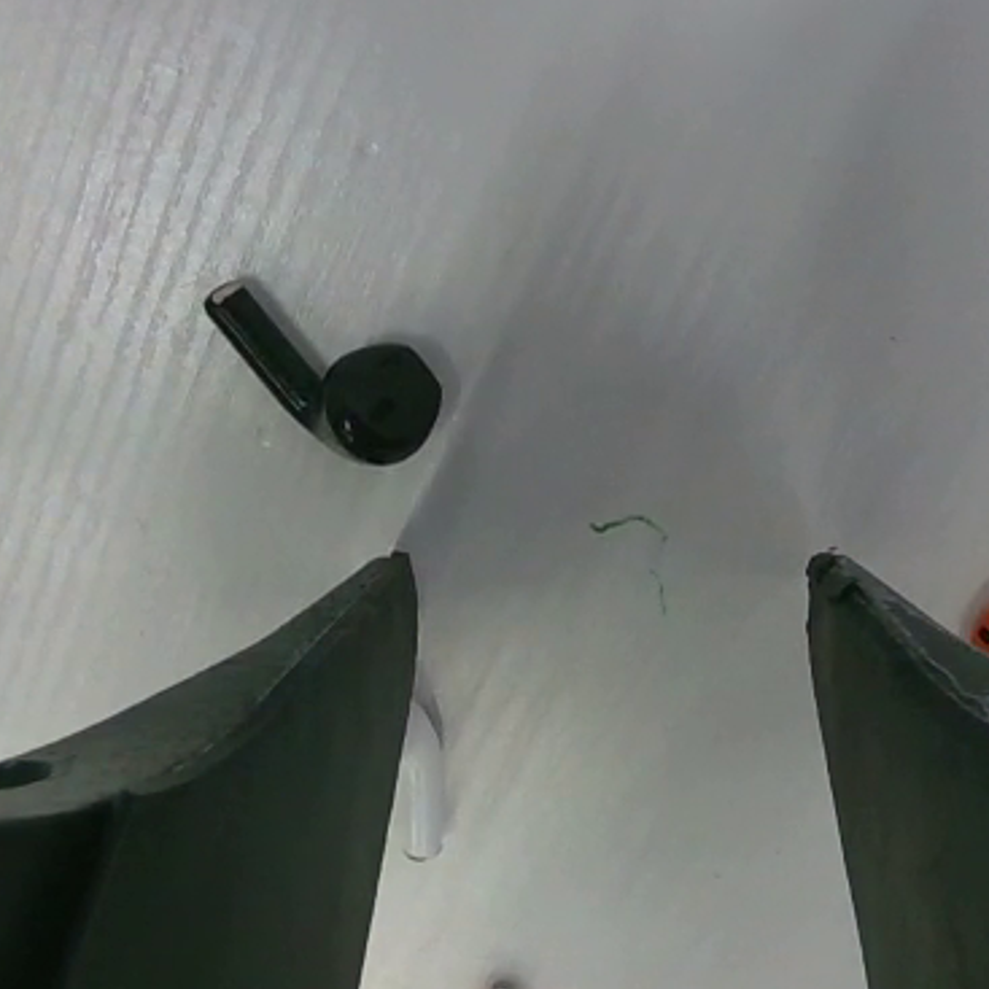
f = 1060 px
- What's the lateral misalignment of the black earbud relative to the jaws? Tell me briefly.
- 0.030m to the left, more or less.
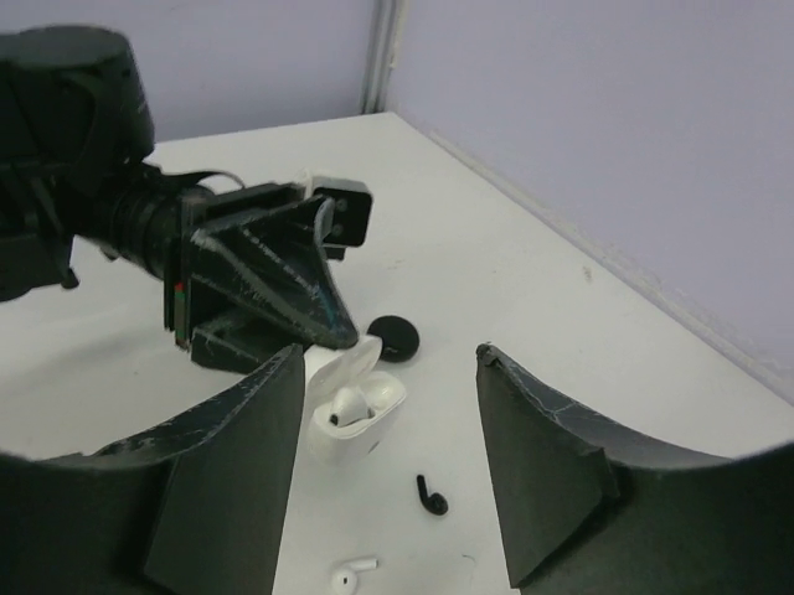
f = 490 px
- What's the lateral misalignment of the black earbud seen at (434, 502) relative to the jaws? Tell me briefly.
- 0.028m to the right, more or less.
